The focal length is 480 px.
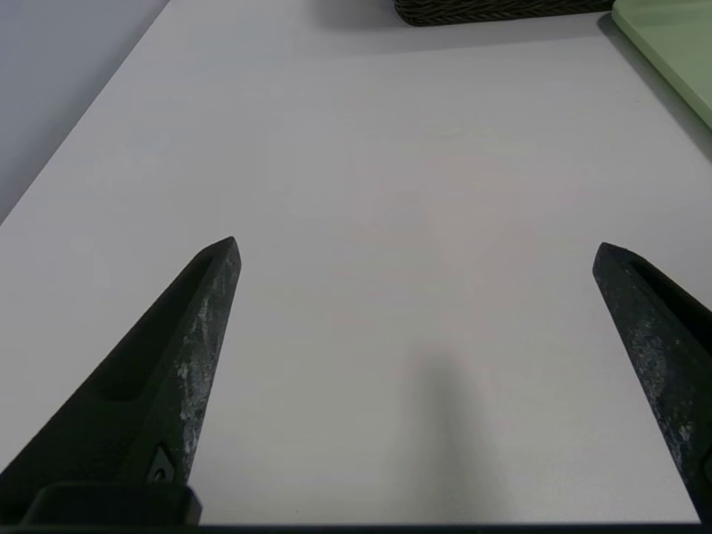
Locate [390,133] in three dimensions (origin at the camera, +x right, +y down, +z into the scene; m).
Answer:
(0.023, -0.087, 0.312)

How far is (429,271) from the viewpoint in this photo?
228 mm

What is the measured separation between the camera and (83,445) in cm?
6.8

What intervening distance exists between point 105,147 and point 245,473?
26.6 cm

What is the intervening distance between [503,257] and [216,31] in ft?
1.269

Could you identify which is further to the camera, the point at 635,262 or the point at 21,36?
the point at 21,36

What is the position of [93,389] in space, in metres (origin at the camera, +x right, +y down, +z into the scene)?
(-0.041, 0.019, 0.077)

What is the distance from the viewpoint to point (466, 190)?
26.5 cm

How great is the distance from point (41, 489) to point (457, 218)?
0.218 meters

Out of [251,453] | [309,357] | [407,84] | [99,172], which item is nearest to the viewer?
[251,453]

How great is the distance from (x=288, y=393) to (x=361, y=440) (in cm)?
3.6

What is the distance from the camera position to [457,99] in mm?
334

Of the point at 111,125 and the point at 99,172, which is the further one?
the point at 111,125

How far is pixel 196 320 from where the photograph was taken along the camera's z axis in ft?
0.309

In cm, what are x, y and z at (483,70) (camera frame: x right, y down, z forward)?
(9.7, -14.9, 35.8)

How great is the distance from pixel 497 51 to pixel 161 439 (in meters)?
0.388

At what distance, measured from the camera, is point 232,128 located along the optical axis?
0.339m

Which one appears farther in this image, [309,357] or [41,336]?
[41,336]

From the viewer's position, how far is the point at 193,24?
0.487 metres

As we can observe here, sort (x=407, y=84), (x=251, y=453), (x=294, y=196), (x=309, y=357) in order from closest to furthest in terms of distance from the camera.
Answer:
(x=251, y=453) < (x=309, y=357) < (x=294, y=196) < (x=407, y=84)

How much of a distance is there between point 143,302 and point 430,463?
15.6cm

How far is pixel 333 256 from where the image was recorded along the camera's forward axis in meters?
0.242

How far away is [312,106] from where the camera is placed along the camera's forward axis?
0.348 meters
